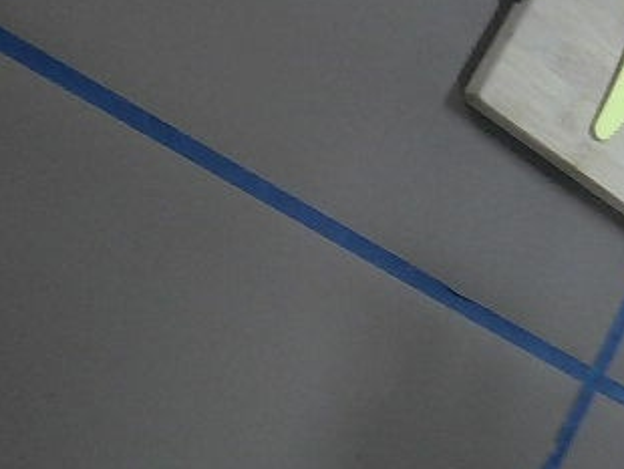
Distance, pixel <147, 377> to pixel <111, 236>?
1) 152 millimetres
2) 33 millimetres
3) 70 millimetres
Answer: 3)
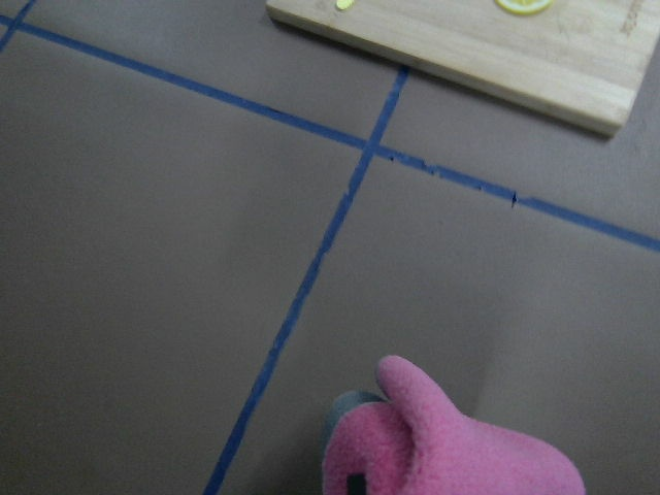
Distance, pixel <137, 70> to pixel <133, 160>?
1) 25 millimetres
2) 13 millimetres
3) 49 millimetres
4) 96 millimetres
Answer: 4)
